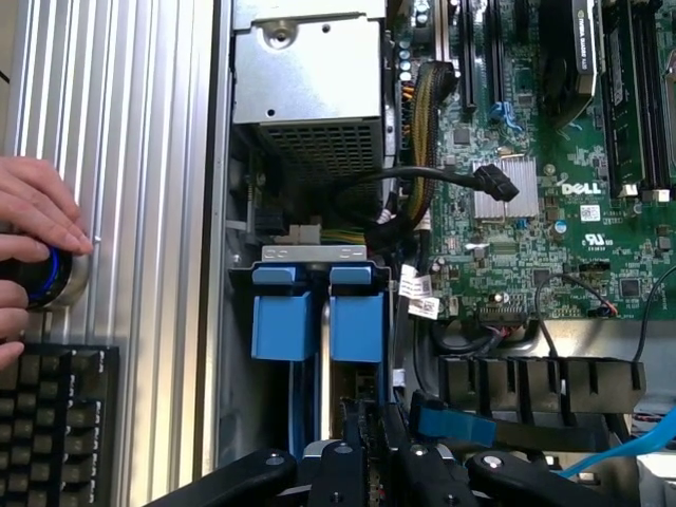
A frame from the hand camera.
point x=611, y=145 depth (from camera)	30 cm
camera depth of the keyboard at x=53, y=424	31 cm
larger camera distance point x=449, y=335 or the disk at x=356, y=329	point x=449, y=335
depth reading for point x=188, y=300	35 cm
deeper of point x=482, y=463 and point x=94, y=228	point x=94, y=228
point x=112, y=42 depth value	39 cm
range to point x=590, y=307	29 cm
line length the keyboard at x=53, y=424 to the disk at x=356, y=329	28 cm
